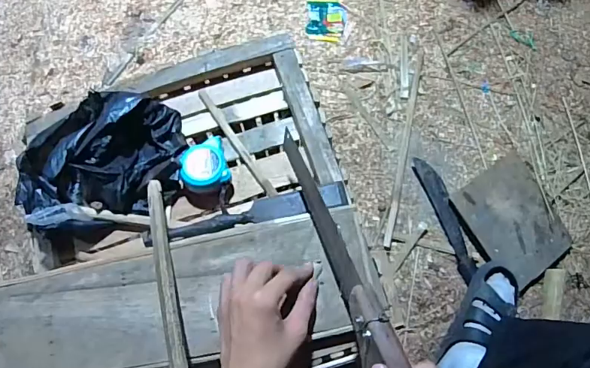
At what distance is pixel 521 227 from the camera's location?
2.886 ft

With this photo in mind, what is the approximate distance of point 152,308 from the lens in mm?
463

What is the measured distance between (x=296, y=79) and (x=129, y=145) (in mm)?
221

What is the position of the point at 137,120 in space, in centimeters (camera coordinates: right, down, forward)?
(-19.0, -8.0, 53.7)

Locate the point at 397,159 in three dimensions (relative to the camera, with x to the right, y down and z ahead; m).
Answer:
(0.216, -0.054, 0.966)

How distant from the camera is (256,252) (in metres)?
0.485

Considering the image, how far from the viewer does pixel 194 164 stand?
0.523 m

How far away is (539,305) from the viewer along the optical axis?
0.840 metres

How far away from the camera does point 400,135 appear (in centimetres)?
99.2

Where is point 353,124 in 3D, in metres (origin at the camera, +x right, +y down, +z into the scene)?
(0.127, -0.130, 1.007)

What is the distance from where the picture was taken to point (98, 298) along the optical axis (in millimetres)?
473

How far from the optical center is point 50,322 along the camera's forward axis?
1.504 feet

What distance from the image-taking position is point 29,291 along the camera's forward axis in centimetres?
47.5
